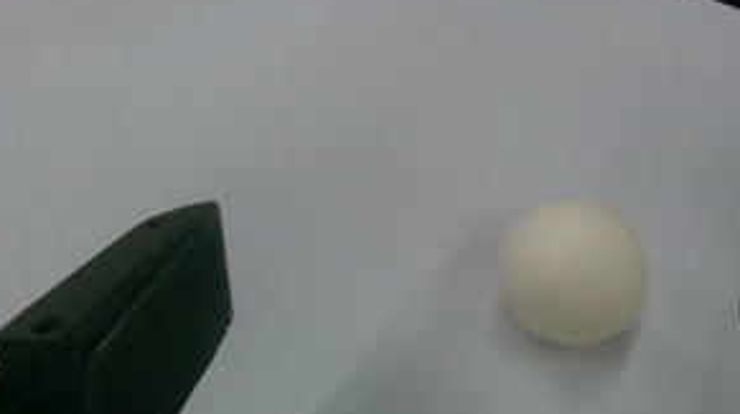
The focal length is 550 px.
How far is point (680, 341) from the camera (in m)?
0.165
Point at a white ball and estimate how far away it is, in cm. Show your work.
Location: (575, 260)
Edges: (502, 273), (647, 273)
Apparent span = 647 − 502 = 145 px
True span ≈ 3.8 cm
Distance = focal length × true span ÷ apparent span = 550 × 3.8 ÷ 145 = 14.4 cm
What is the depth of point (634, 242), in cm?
14.5
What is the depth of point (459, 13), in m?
0.293
